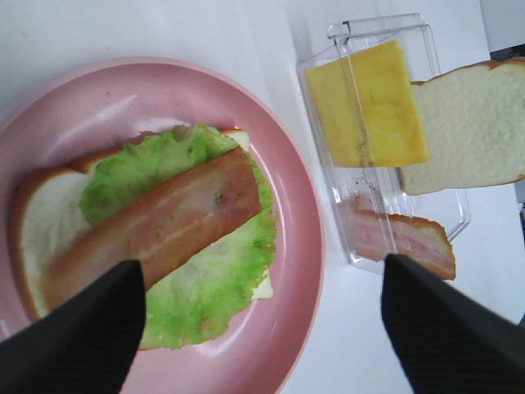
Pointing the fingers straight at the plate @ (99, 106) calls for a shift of 7.9 centimeters left and 3.4 centimeters up.
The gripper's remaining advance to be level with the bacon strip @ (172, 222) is 7.9 centimeters.
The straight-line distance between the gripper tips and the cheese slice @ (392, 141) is 18.5 centimeters.
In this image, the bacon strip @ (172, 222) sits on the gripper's left.
